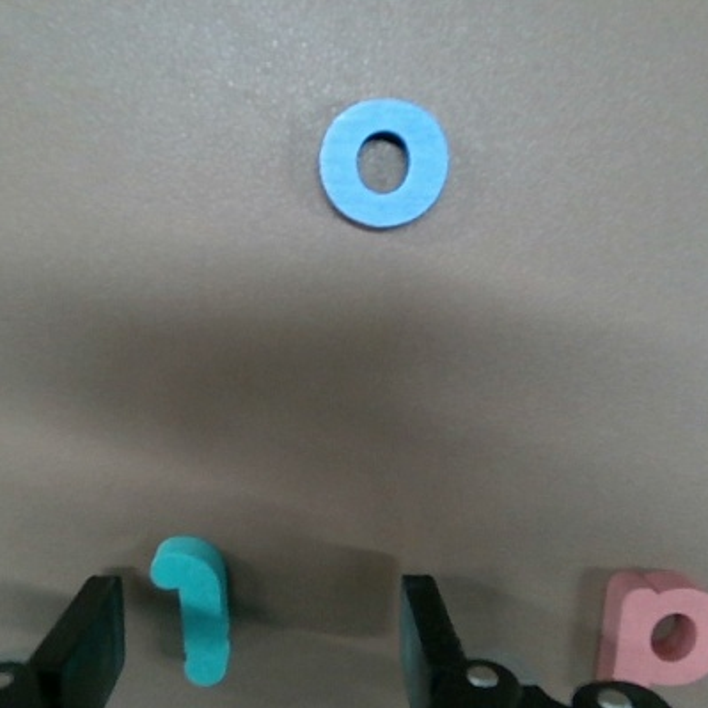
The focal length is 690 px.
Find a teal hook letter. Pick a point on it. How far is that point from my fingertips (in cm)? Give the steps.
Where the fingertips would meet: at (260, 606), depth ≈ 16.4 cm
Teal hook letter: at (188, 568), depth ≈ 15.2 cm
Forward = object depth - fingertip depth = 15.2 - 16.4 = -1.2 cm
Right of the fingertips ≈ -1.5 cm
Down from the fingertips ≈ -1.3 cm
Straight-line distance = √(forward² + right² + down²) = √((-1.2)² + (-1.5)² + (-1.3)²) = 2.3 cm
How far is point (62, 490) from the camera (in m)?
0.154
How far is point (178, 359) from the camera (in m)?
0.149
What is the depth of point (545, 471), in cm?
15.3
